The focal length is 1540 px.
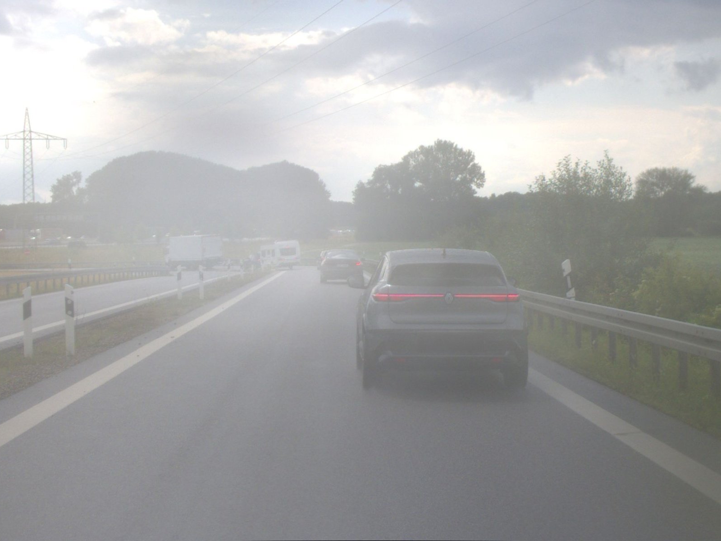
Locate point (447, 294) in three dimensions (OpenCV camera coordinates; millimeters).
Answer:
(857, 232, 15144)

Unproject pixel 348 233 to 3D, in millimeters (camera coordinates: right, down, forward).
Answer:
(-119, -362, 15294)

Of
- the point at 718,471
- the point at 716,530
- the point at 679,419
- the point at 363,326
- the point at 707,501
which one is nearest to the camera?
the point at 716,530

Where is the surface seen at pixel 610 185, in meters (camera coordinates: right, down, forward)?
(6.46, -2.17, 39.87)

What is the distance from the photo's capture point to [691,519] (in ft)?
28.3

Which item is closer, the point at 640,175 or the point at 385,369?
the point at 385,369

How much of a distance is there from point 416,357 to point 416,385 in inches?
10.8

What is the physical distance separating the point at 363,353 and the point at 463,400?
3.55 feet

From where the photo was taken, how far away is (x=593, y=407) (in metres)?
14.9

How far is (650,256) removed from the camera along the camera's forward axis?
1549 inches

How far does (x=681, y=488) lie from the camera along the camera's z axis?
32.3ft

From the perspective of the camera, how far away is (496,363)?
1519 cm

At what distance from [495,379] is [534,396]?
1.35 feet

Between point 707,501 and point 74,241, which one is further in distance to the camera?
point 74,241

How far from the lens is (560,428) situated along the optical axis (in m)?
15.0

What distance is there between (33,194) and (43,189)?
166 mm

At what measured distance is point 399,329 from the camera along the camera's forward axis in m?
15.2

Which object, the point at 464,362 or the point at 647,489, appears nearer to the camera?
the point at 647,489

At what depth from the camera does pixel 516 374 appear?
49.8 ft

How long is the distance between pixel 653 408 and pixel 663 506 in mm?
5681

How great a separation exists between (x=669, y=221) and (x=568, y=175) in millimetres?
3216

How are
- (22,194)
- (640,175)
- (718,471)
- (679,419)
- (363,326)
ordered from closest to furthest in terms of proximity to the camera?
(718,471), (679,419), (363,326), (22,194), (640,175)

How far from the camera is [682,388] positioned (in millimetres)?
16476
